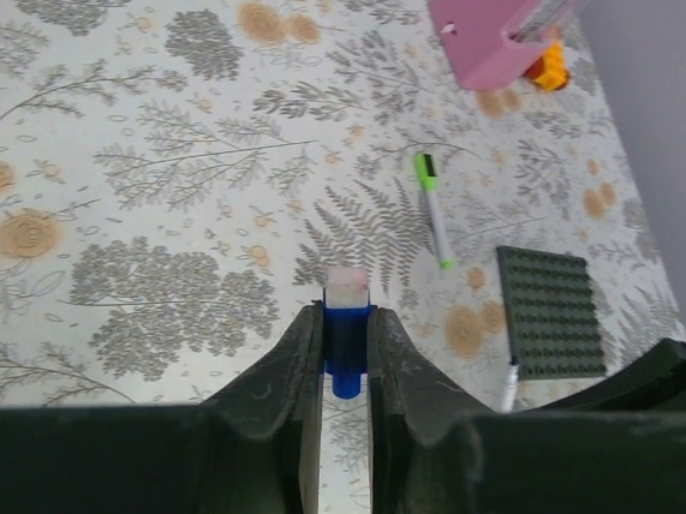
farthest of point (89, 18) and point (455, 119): point (455, 119)
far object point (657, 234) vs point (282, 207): point (657, 234)
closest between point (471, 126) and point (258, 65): point (258, 65)
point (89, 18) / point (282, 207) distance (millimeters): 185
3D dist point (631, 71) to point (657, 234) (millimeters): 233
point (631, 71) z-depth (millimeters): 708
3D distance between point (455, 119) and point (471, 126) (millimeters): 21
